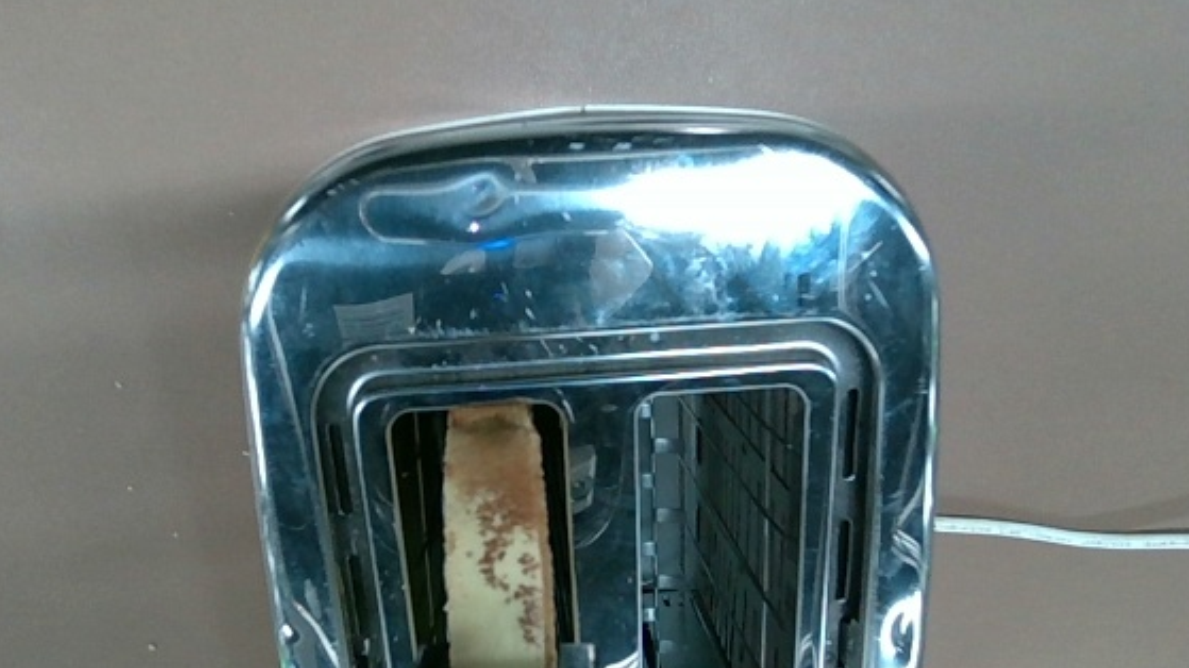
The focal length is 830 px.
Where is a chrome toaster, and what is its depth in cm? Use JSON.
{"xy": [700, 286], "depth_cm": 16.3}
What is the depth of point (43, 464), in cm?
35.5
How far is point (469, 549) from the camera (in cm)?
15.0
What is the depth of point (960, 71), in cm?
33.0
